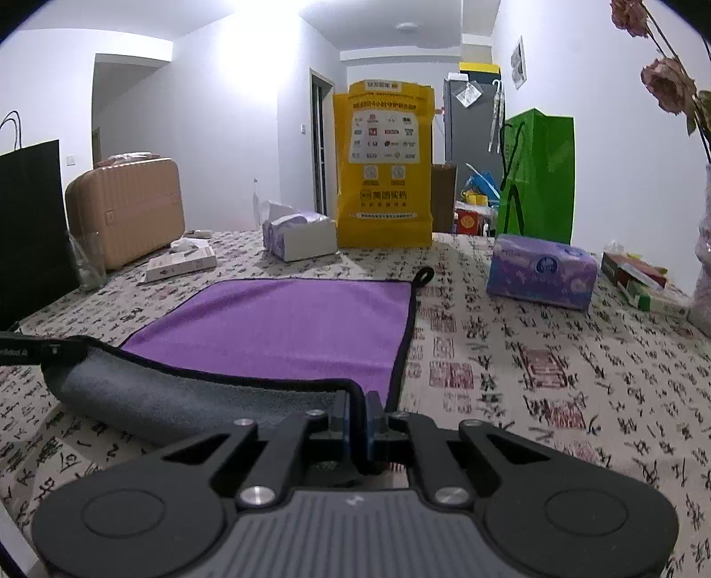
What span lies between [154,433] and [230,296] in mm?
253

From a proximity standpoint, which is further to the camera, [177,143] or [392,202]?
[177,143]

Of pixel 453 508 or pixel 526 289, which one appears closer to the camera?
pixel 453 508

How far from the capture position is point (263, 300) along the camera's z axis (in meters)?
0.372

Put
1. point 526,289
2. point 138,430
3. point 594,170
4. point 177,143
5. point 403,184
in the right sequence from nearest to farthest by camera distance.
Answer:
point 138,430
point 526,289
point 403,184
point 594,170
point 177,143

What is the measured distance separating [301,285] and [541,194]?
39.5 centimetres

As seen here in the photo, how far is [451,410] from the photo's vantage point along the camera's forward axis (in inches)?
8.17

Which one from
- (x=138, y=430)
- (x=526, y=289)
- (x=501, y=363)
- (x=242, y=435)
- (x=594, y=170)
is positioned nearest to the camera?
(x=242, y=435)

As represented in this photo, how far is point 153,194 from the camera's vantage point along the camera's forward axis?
630 mm

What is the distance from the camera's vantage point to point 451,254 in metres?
0.545

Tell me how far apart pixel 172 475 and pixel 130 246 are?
0.731 m

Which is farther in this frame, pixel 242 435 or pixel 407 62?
pixel 407 62

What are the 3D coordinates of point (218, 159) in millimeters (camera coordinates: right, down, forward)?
(-1316, -1529, 2676)

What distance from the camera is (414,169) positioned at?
1.675ft

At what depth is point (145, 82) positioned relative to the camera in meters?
2.398

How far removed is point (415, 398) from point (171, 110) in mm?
3775

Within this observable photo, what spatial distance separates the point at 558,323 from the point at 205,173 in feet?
10.866

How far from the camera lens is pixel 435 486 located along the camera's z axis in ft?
0.191

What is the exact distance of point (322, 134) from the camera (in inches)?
142.85

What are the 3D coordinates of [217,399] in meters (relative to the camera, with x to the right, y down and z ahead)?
(-0.073, 0.041, 0.158)

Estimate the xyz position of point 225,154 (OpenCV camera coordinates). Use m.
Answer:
(-1.233, -1.555, 2.644)

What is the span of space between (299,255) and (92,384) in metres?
0.407

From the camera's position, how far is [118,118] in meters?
2.622
